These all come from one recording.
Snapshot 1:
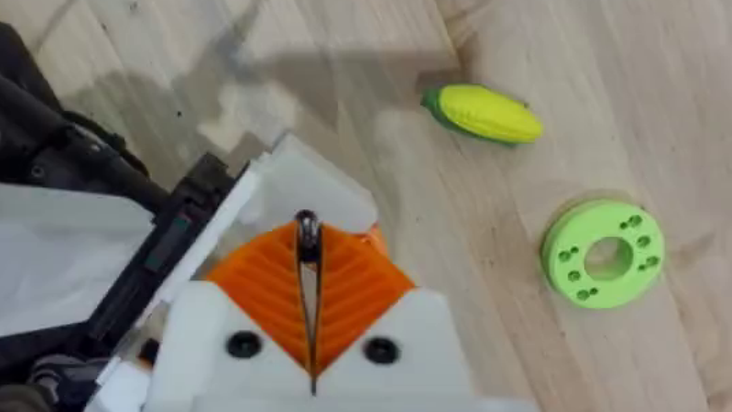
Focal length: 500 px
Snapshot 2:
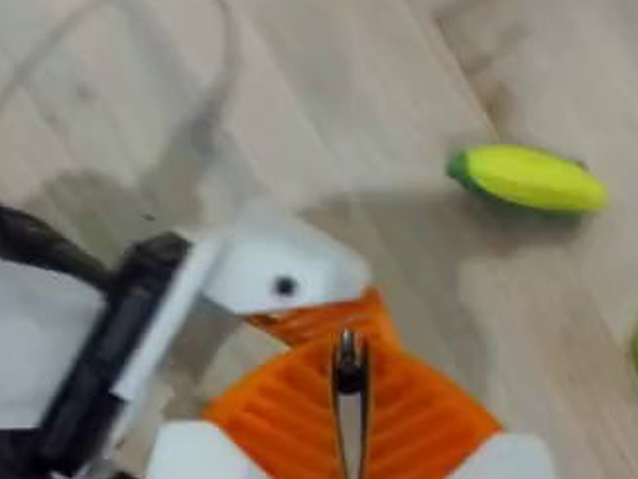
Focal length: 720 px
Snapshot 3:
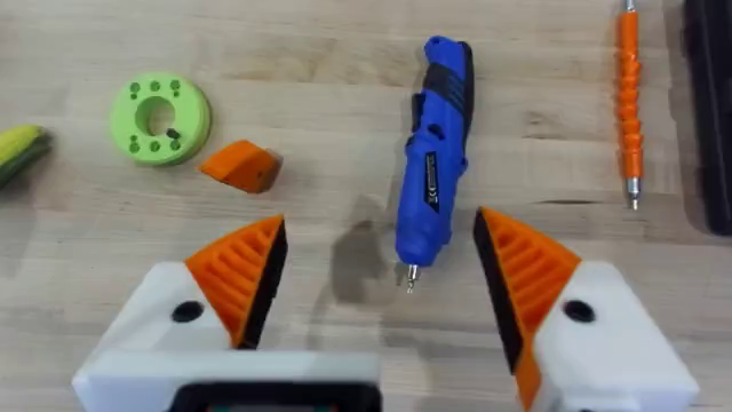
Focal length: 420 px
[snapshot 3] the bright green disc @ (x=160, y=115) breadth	9.2 centimetres
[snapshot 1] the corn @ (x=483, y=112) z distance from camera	35.7 centimetres
